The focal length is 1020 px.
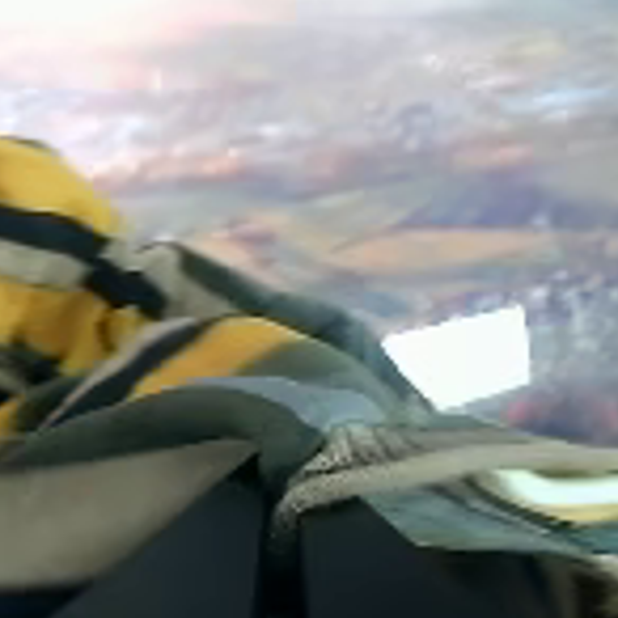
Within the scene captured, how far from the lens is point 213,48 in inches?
20.56

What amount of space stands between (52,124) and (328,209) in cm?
15.2

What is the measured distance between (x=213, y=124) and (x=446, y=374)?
17.8 centimetres

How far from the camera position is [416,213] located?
56.4cm

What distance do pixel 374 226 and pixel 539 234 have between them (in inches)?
4.19

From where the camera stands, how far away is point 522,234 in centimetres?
58.8

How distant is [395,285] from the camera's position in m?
0.54

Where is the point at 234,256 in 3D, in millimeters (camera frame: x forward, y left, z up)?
(507, 37, 26)

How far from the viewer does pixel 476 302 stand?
56.1cm

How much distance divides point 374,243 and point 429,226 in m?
0.04

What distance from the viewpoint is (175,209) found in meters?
0.50

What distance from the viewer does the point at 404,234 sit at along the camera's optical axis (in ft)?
1.82

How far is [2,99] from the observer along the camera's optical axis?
45.4cm

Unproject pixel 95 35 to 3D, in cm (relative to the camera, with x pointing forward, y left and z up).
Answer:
(48.6, 10.3, 13.2)

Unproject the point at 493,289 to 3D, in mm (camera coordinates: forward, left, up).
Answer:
(568, -102, 11)

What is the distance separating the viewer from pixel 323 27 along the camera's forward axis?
1.842ft
